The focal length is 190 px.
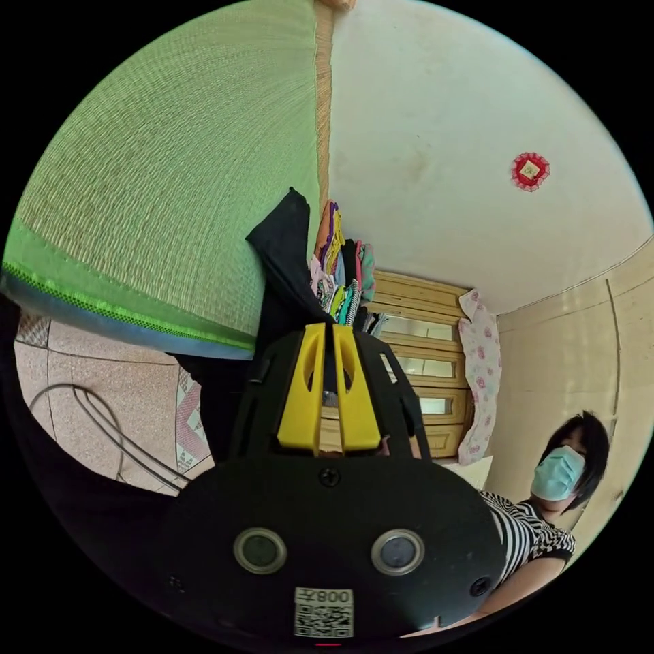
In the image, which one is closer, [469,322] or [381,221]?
[381,221]

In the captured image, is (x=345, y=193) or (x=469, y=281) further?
(x=469, y=281)

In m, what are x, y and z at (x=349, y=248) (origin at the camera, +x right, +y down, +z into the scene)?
(0.156, -0.650, 1.389)

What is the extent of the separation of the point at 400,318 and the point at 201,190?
6.270 feet

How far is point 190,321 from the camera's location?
0.520 ft

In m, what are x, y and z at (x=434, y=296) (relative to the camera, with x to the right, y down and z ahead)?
(1.118, -0.395, 1.852)

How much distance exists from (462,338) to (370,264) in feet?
4.118

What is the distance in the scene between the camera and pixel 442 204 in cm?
90.9

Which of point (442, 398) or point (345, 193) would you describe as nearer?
point (345, 193)

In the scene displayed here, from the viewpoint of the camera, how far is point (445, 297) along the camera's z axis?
1.847 meters

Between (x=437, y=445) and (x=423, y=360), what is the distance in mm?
941

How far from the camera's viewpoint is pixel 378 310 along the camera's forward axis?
1.828 metres

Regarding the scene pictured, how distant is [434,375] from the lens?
70.17 inches

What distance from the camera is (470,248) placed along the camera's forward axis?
4.019 ft

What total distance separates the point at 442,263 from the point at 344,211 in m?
1.050

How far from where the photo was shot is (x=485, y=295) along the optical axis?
189.8cm

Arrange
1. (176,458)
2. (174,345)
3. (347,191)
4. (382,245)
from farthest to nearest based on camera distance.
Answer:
(382,245) > (347,191) > (176,458) > (174,345)

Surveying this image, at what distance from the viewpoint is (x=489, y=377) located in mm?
1588

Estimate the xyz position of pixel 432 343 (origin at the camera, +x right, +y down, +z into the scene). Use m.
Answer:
(1.067, 0.102, 1.815)

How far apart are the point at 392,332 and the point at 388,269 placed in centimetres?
66.9

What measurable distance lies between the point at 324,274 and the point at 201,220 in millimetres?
861

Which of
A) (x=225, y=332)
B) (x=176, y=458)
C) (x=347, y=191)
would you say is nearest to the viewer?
(x=225, y=332)

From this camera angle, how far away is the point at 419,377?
5.862 ft
